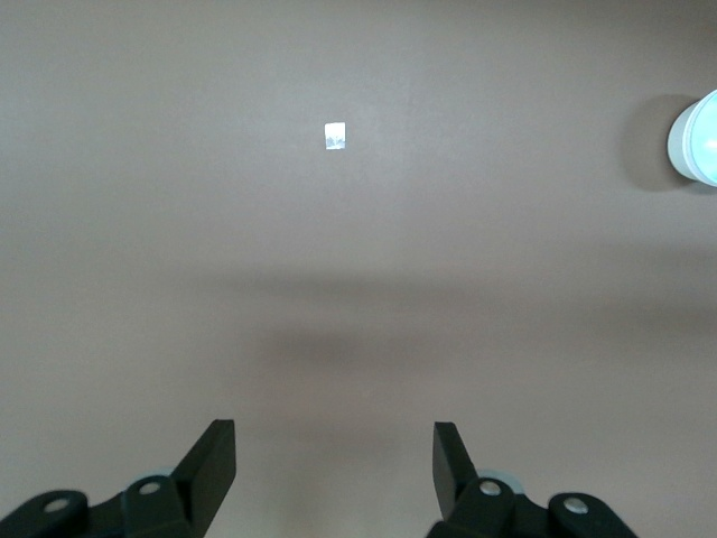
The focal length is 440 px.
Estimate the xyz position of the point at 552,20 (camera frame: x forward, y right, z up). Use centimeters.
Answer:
(51.7, 22.9, 30.4)

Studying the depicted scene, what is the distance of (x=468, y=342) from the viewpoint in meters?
0.592

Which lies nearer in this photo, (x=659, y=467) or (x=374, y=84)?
(x=374, y=84)

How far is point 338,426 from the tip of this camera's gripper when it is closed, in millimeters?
475

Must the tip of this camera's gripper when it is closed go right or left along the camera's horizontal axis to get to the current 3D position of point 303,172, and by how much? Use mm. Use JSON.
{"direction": "left", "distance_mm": 64}

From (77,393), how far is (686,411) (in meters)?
0.859

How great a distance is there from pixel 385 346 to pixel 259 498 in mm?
296

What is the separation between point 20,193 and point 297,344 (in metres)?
0.401

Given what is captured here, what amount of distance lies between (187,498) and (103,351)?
22.19 inches

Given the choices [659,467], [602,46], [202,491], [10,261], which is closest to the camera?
[202,491]

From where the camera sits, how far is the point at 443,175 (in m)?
0.551

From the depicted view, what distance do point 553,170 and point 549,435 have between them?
0.369 metres

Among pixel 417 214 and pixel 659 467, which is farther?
pixel 659 467

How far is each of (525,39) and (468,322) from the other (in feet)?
1.177

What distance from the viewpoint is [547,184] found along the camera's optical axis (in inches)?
21.80

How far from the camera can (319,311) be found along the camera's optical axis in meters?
0.582

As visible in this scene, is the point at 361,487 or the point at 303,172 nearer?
the point at 303,172

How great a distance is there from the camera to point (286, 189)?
1.808 ft

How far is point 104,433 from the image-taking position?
24.05 inches

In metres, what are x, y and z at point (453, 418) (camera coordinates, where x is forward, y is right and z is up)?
(0.612, 0.129, -0.205)

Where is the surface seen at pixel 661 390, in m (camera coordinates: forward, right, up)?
(0.608, 0.423, -0.165)

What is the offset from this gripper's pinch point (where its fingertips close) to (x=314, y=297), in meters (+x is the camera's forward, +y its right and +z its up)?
(0.414, -0.053, 0.031)

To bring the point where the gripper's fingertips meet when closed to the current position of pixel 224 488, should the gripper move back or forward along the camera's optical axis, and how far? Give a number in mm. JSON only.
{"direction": "back", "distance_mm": 22}

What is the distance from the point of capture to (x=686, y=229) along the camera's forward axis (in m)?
0.567

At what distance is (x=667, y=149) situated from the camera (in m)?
0.547

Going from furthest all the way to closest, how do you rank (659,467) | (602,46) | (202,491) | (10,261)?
(659,467), (10,261), (602,46), (202,491)

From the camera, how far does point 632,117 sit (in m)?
0.539
